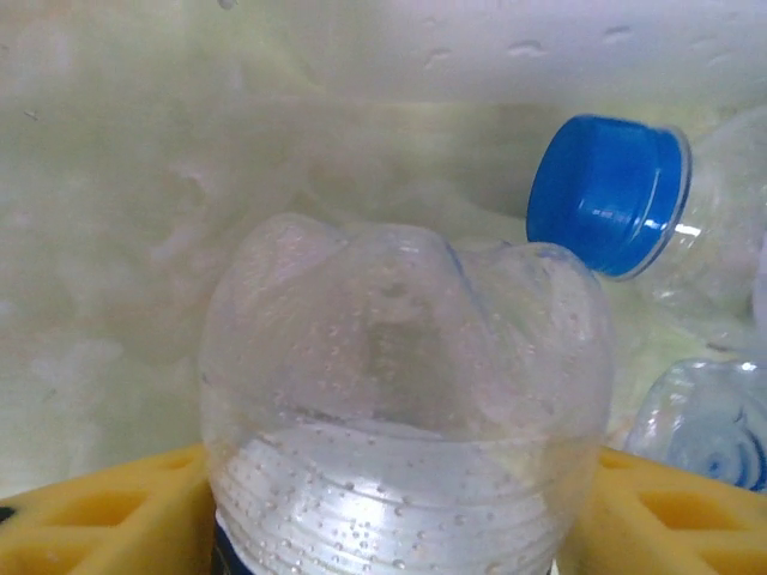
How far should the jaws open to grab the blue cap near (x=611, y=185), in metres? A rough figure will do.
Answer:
0.03
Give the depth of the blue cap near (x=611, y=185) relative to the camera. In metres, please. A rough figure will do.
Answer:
0.08
